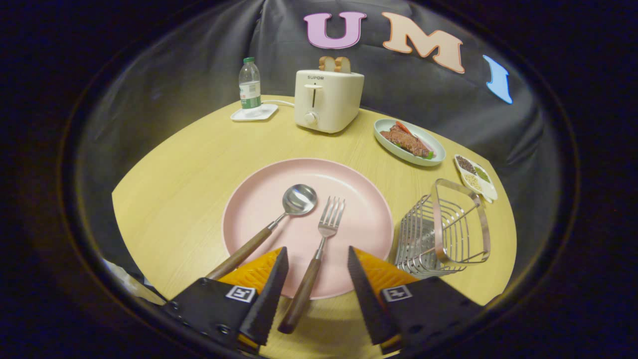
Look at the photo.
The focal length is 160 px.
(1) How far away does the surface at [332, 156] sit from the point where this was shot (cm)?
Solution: Around 32.0 cm.
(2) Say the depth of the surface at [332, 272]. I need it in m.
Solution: Roughly 0.162 m.
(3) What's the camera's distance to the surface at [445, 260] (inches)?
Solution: It's roughly 3.2 in from the lens.
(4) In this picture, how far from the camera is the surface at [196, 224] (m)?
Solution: About 0.193 m from the camera.
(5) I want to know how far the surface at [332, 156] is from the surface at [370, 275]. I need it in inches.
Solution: Roughly 10.5 in.
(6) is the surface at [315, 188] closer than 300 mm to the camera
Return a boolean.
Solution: true
